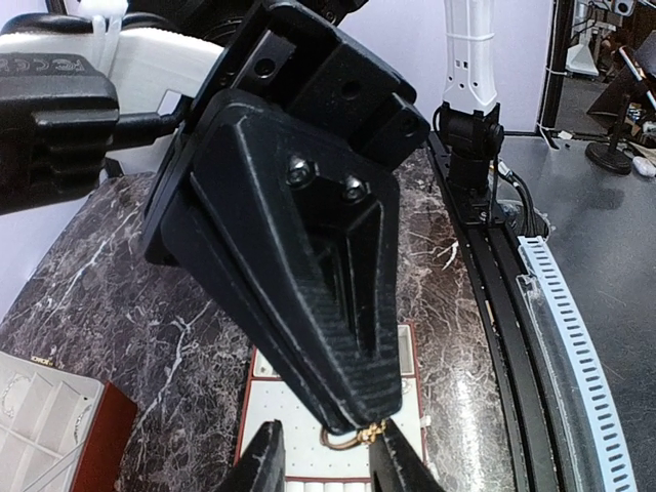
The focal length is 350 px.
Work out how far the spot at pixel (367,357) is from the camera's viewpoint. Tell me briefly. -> Approximately 7.8 cm.
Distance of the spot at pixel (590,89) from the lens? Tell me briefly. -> Its depth is about 326.2 cm.
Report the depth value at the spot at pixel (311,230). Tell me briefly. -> The camera is 10.3 cm from the spot at pixel (311,230).
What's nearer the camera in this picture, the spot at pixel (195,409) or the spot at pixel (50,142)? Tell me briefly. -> The spot at pixel (50,142), it seems.
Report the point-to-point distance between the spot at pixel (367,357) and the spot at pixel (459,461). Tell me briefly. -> It's about 25.0 cm.
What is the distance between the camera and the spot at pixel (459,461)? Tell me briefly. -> 24.3 cm from the camera.
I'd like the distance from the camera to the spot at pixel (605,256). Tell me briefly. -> It's 37.7 cm away.
